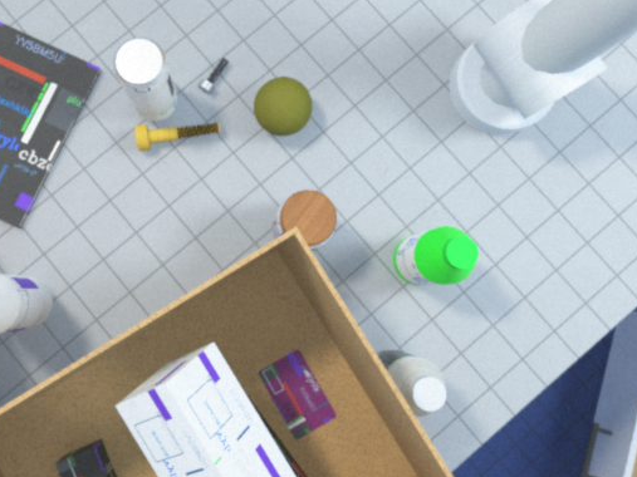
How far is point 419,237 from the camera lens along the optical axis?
0.691 m

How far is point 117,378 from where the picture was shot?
0.717 metres

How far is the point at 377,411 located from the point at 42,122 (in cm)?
50.6

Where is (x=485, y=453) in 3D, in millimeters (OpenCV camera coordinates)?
(346, 453, 1457)

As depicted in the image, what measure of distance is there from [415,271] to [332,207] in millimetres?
115

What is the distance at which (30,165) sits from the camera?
2.347 ft

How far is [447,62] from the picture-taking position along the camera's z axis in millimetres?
800

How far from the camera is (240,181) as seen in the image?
75.6cm

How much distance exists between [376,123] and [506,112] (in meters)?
0.144

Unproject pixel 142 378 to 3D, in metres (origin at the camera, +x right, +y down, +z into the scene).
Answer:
(-0.198, 0.158, 0.720)

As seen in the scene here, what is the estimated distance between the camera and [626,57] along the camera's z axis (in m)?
0.828

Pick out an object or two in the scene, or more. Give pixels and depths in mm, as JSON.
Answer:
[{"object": "bolt", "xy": [170, 133], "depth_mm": 727}, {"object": "bottle", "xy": [415, 380], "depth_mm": 625}, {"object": "book", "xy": [5, 123], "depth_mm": 715}]

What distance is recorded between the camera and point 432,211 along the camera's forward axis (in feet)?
2.567

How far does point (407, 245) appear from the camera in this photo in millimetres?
720
